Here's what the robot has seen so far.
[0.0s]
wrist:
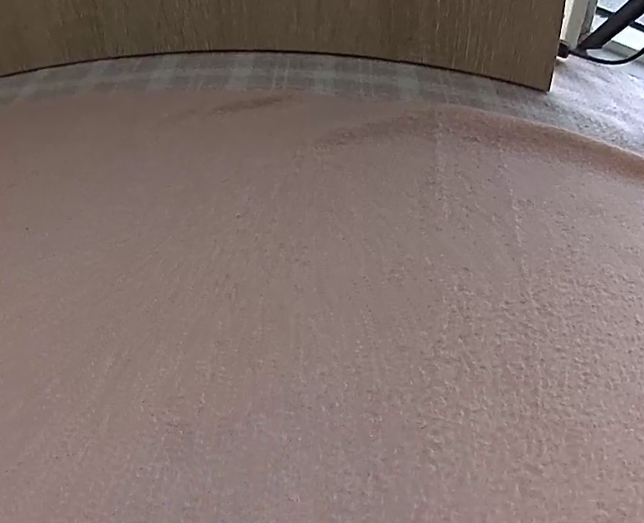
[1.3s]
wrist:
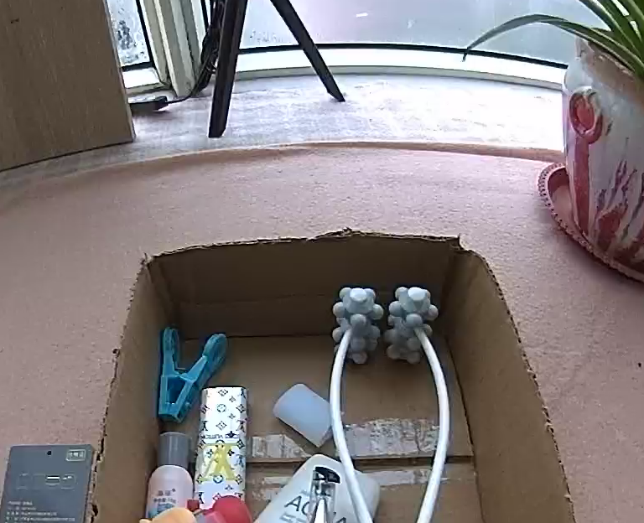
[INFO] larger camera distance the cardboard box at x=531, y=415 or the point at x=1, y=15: The point at x=1, y=15
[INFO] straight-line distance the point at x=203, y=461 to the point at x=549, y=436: 15 centimeters
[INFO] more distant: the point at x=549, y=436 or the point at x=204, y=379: The point at x=204, y=379
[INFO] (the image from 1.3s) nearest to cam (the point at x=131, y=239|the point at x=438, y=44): The point at x=131, y=239
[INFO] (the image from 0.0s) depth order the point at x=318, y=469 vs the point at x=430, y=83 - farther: The point at x=430, y=83
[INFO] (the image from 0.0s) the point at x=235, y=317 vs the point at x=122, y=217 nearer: The point at x=235, y=317
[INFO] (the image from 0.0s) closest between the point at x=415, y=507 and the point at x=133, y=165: The point at x=415, y=507
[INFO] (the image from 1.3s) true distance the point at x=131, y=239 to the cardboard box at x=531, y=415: 28 centimeters
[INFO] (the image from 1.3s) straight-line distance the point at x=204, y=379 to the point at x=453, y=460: 13 centimeters
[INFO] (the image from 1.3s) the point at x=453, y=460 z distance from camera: 23 centimeters
